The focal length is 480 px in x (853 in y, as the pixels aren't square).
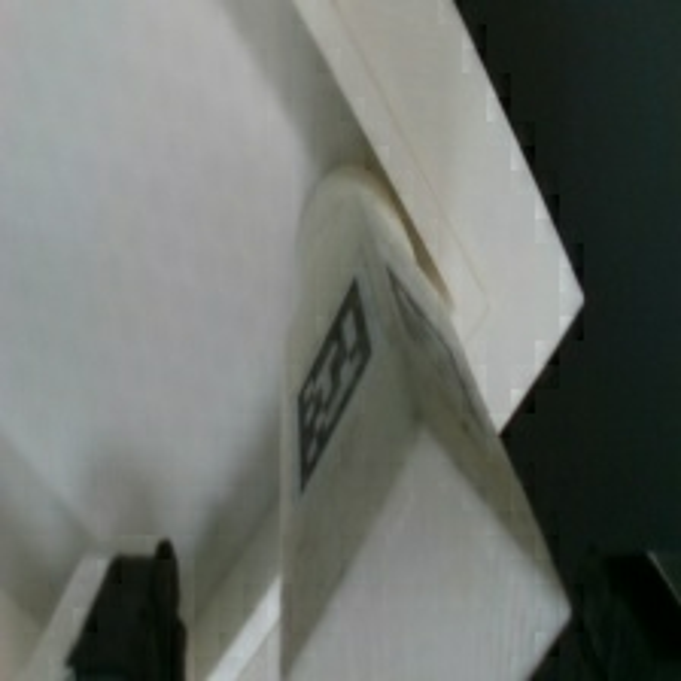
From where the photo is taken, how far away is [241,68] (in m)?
0.14

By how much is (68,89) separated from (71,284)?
0.03 m

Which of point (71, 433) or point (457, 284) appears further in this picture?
point (71, 433)

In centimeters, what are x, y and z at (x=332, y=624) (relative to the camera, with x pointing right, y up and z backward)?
(-0.2, -2.3, -6.6)

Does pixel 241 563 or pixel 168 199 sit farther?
pixel 241 563

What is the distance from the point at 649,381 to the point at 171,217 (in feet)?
0.57

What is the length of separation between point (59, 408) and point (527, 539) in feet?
0.49

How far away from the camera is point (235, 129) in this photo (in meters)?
0.14

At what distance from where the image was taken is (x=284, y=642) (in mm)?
72

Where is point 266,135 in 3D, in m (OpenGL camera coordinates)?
(-0.024, 0.034, -0.145)

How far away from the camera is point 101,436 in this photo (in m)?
0.16

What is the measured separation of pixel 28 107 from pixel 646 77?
188 millimetres

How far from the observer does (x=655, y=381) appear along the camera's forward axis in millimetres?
181

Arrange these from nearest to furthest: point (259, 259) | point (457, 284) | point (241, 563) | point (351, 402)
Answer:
point (351, 402)
point (457, 284)
point (259, 259)
point (241, 563)

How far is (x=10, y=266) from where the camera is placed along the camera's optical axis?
14.8 centimetres

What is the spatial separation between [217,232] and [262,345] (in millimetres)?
26

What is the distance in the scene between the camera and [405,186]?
125 mm

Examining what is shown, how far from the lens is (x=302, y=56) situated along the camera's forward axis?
0.14 meters

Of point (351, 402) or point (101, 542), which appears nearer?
point (351, 402)

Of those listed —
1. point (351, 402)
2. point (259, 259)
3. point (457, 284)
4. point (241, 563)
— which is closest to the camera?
point (351, 402)

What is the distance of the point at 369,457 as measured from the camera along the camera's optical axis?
0.231ft

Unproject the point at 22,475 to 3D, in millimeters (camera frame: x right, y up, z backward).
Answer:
(-109, -27, -163)

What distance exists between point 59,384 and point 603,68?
18.4 centimetres
